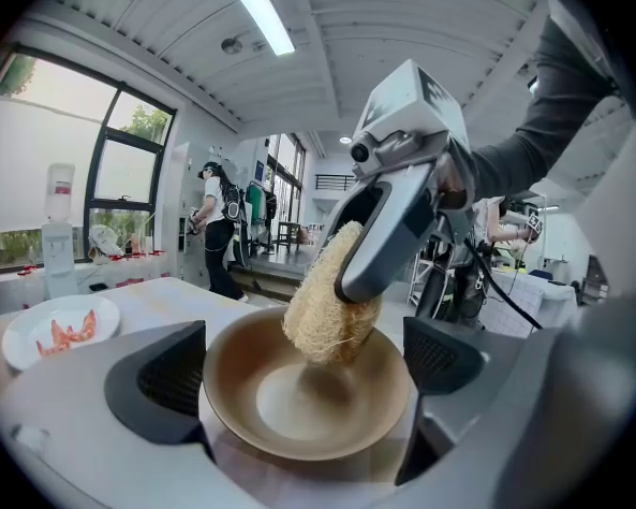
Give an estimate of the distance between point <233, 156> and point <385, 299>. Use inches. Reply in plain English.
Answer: Straight-line distance, point <233, 156> to point <385, 299>: 143.4 in.
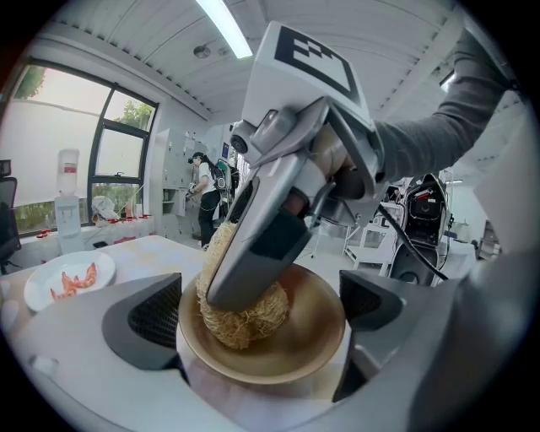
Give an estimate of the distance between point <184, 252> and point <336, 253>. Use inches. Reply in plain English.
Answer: Straight-line distance, point <184, 252> to point <336, 253>: 98.1 in.
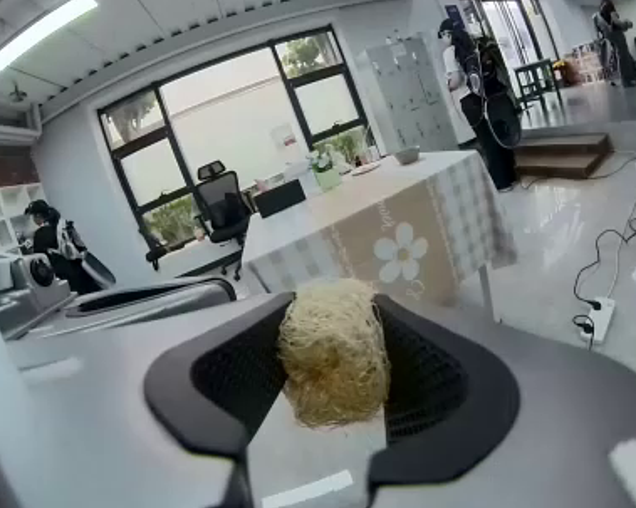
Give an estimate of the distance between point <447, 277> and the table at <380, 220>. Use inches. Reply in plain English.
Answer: Straight-line distance, point <447, 277> to the table at <380, 220>: 13.2 in.
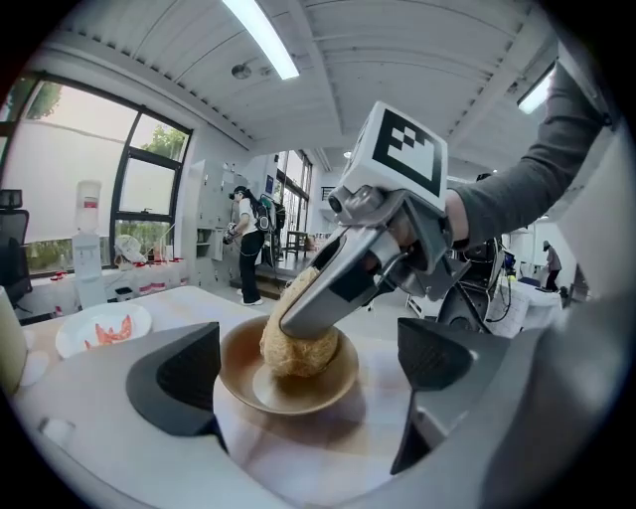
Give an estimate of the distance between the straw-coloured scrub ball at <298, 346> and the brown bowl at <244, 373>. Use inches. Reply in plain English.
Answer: Straight-line distance, the straw-coloured scrub ball at <298, 346> to the brown bowl at <244, 373>: 2.4 in.
